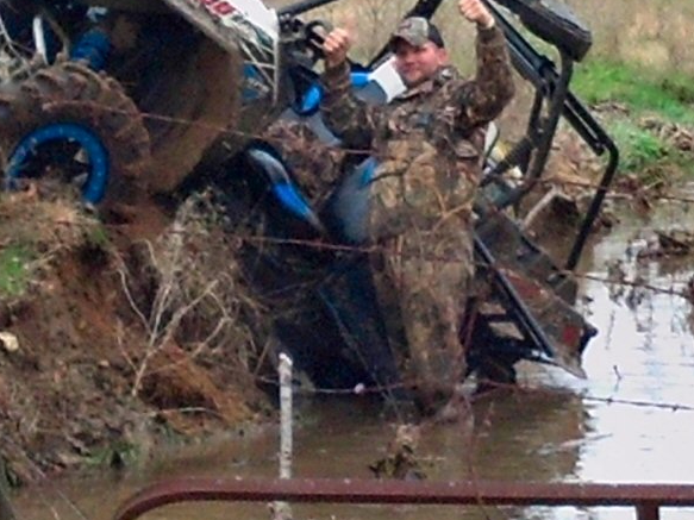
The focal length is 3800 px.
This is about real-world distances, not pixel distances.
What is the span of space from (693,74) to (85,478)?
94.2ft

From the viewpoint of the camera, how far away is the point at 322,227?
17.4 meters

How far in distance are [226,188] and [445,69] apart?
133cm

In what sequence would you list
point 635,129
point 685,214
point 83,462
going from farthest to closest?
point 635,129 → point 685,214 → point 83,462

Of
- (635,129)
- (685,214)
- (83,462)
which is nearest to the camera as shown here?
(83,462)

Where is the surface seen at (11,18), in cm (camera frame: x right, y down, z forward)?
(-154, -111, 1739)

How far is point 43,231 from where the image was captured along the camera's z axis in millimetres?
16516

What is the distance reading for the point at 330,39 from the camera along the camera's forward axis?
16037 millimetres

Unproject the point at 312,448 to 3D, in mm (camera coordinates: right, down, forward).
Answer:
(-154, 841, 17020)

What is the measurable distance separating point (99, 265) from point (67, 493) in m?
1.92

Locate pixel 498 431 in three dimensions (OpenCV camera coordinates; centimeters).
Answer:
(71, 80, 1780)

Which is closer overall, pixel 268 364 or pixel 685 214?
pixel 268 364

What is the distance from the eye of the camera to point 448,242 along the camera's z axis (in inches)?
657

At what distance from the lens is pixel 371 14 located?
1297 inches

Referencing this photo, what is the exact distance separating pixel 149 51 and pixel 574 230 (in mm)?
9209

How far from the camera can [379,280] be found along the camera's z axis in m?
17.1

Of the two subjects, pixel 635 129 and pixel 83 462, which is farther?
pixel 635 129

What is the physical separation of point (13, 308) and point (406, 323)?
74.8 inches

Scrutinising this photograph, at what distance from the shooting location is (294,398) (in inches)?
705

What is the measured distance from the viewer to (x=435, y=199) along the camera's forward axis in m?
16.7

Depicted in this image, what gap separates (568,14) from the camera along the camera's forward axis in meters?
17.5

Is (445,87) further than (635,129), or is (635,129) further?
(635,129)

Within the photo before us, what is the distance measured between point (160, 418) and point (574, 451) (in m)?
1.89
